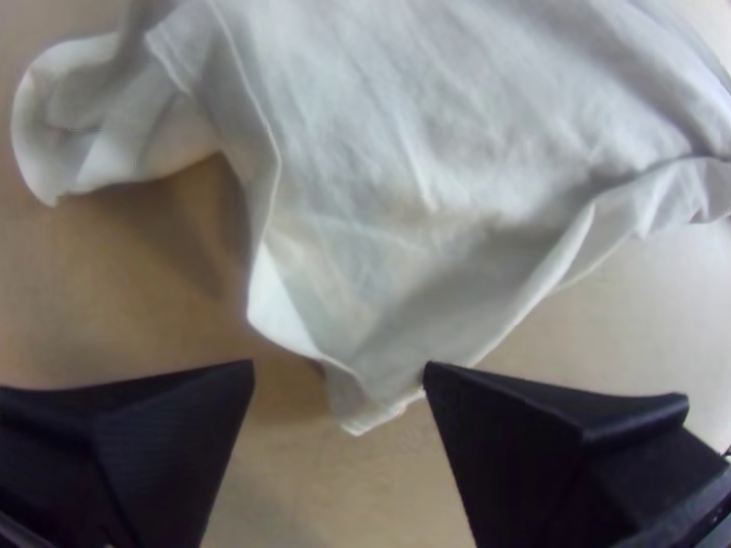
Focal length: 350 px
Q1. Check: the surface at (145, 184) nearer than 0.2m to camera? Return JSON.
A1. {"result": true}

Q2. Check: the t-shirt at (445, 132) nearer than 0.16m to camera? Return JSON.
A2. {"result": true}

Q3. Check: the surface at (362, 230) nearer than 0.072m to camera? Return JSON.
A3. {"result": false}

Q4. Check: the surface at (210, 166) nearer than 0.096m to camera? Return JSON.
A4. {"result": false}

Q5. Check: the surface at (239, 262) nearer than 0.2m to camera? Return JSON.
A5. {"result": true}

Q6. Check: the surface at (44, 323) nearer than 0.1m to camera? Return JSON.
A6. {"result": false}

